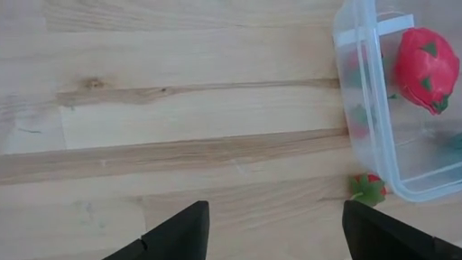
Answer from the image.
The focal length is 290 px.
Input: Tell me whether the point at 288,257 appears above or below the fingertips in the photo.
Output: below
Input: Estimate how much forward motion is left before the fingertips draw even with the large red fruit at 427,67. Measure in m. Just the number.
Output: 0.159
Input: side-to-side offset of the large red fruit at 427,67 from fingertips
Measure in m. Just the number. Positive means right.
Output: +0.135
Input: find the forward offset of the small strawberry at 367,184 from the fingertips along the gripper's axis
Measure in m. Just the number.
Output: 0.156
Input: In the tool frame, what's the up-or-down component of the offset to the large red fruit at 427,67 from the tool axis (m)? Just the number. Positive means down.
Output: -0.050
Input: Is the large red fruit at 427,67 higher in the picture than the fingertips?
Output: yes
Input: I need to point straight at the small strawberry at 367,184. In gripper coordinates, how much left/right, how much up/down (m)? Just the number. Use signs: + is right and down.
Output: +0.098, +0.055
